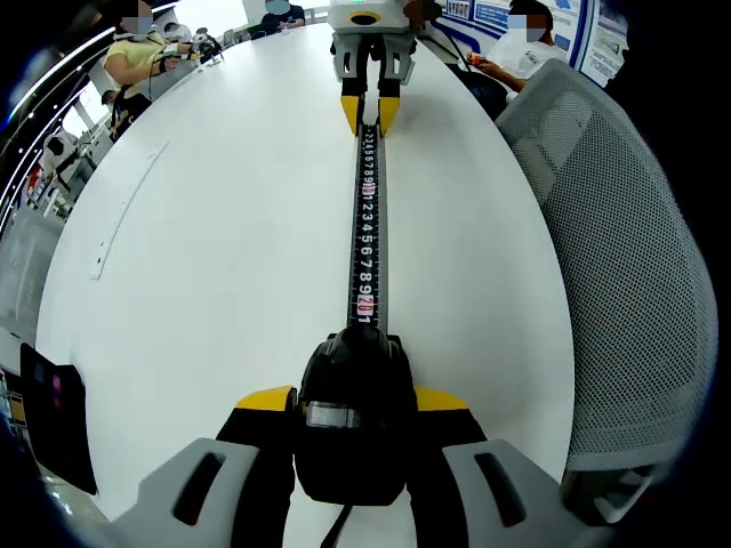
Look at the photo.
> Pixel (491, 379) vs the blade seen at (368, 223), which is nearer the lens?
pixel (491, 379)
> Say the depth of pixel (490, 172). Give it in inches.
8.6 in
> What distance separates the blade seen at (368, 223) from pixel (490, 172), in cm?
15.6 cm
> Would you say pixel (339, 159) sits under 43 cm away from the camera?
yes
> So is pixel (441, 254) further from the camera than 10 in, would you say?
no
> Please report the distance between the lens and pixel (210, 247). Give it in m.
0.205 m
